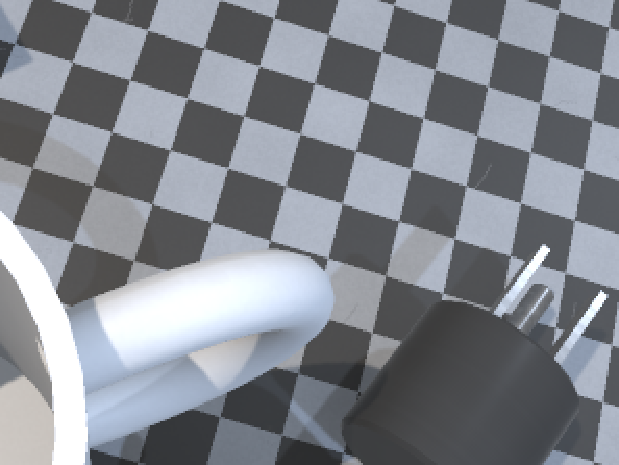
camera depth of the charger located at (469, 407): 6.5 inches
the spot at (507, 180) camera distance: 8.4 inches
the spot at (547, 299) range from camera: 7.7 inches
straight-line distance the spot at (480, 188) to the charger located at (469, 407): 2.3 inches
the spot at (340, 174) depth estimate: 8.2 inches
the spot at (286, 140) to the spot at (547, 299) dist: 2.3 inches
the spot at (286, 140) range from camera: 8.2 inches
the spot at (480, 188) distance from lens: 8.3 inches
